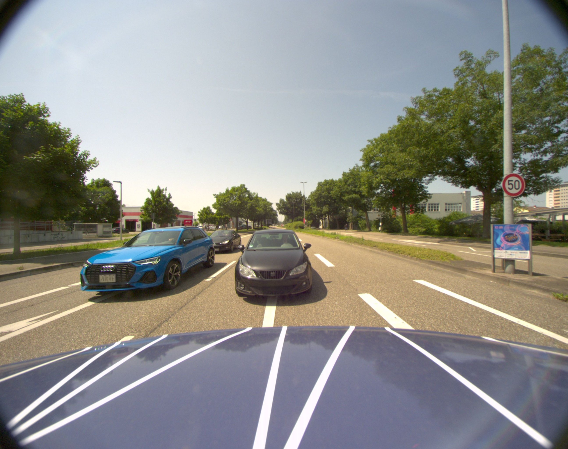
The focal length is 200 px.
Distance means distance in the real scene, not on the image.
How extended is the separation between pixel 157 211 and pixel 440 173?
40181 mm

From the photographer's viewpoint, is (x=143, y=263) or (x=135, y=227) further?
(x=135, y=227)

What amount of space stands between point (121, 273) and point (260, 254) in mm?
2991

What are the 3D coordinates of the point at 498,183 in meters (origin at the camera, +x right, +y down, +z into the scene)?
(18.85, -3.84, 17.65)

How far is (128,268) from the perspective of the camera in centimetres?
426

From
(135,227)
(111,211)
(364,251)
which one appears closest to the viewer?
(364,251)

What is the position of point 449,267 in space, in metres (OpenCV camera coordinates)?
(5.33, 1.31, 6.46)

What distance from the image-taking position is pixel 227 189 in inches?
1662

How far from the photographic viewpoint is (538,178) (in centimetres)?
1443

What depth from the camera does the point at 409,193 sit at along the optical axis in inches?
1000

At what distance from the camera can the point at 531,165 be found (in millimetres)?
12365

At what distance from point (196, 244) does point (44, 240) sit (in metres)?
22.9

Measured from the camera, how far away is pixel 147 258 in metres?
4.69

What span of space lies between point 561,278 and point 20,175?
21.2m

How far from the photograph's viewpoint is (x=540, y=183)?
15.6 m

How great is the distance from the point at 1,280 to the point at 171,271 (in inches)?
266

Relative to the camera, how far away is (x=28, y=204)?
34.9ft

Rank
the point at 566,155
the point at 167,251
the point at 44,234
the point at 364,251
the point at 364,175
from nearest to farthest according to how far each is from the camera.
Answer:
the point at 167,251 → the point at 364,251 → the point at 566,155 → the point at 44,234 → the point at 364,175

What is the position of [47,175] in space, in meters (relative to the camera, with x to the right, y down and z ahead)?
(-12.35, -2.63, 10.34)

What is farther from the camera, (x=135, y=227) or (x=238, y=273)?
(x=135, y=227)

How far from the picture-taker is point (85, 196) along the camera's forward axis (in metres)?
12.3

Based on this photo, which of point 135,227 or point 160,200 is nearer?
point 160,200

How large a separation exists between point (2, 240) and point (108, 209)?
15.3 metres
